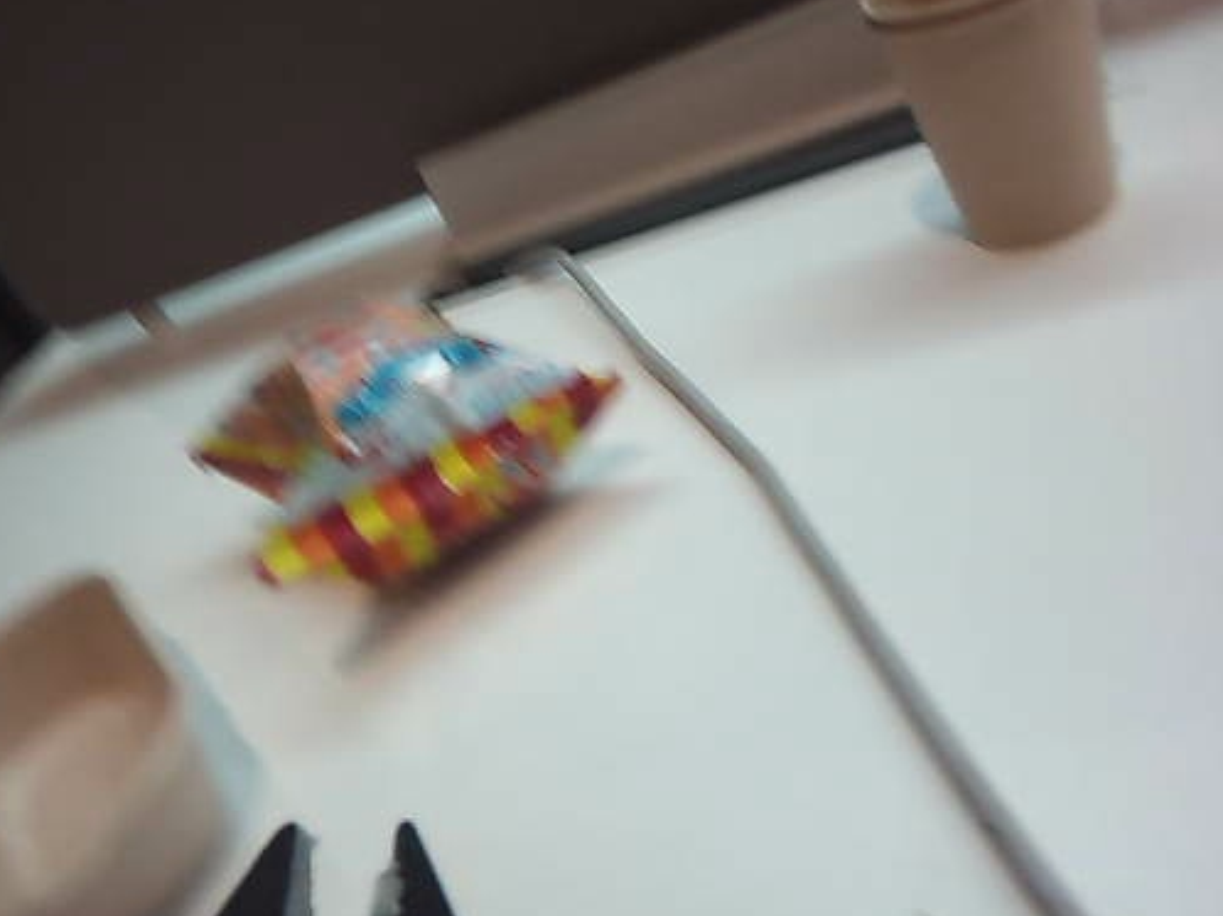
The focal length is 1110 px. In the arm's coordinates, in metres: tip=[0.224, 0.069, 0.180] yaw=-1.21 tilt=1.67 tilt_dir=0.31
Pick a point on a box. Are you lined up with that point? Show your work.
Box: at (50, 772)
Spot straight below the gripper: below the picture
Gap right in the picture: about -0.262 m
Gap up in the picture: about 0.284 m
Picture right, in the arm's axes = (cos(yaw), sin(yaw)) = (cos(-1.21), sin(-1.21)) = (0.353, -0.936)
Picture up, in the arm's axes = (-sin(yaw), cos(yaw)) = (0.936, 0.353)
Move = gap right * picture right + gap up * picture up = -0.262 * (0.353, -0.936) + 0.284 * (0.936, 0.353) = (0.173, 0.345) m
Goal = tip + move = (0.224, 0.069) + (0.173, 0.345) = (0.397, 0.414) m
Distance to move = sqrt(0.173^2 + 0.345^2) = 0.386 m
Lined up (within 0.02 m)? 0.386 >= 0.02, so no
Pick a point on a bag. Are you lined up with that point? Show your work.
Bag: at (416, 445)
Spot straight below the gripper: below the picture
Gap right in the picture: about -0.056 m
Gap up in the picture: about 0.283 m
Picture right, in the arm's axes = (cos(yaw), sin(yaw)) = (cos(-1.21), sin(-1.21)) = (0.353, -0.936)
Picture up, in the arm's axes = (-sin(yaw), cos(yaw)) = (0.936, 0.353)
Move = gap right * picture right + gap up * picture up = -0.056 * (0.353, -0.936) + 0.283 * (0.936, 0.353) = (0.245, 0.152) m
Goal = tip + move = (0.224, 0.069) + (0.245, 0.152) = (0.469, 0.221) m
Distance to move = sqrt(0.245^2 + 0.152^2) = 0.288 m
Lined up (within 0.02 m)? 0.288 >= 0.02, so no
